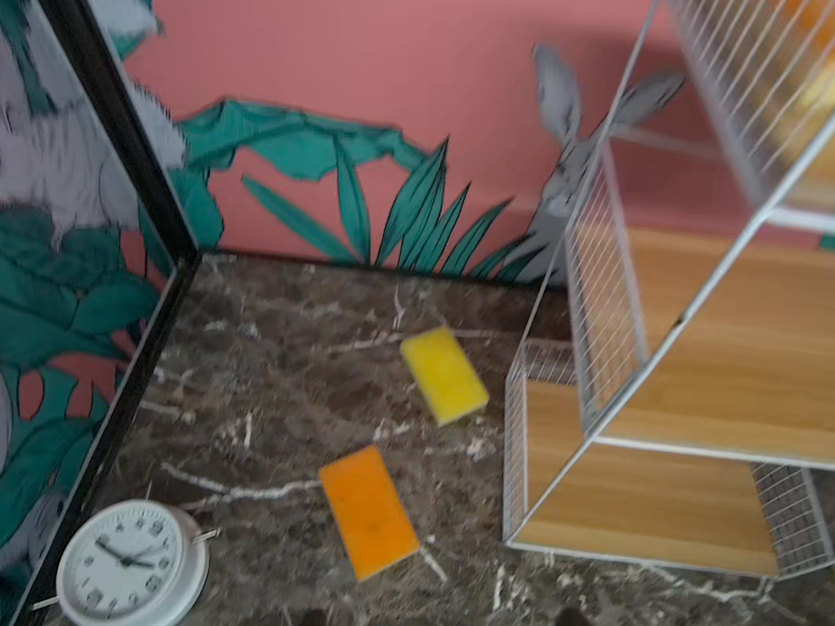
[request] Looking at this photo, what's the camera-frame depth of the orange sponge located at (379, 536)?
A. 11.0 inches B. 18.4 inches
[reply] B
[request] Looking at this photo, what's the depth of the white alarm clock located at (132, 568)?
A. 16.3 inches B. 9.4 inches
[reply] A
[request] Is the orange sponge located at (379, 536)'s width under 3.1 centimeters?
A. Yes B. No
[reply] B
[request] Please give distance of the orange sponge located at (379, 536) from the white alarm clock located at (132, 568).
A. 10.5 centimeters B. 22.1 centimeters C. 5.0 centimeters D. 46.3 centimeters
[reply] B
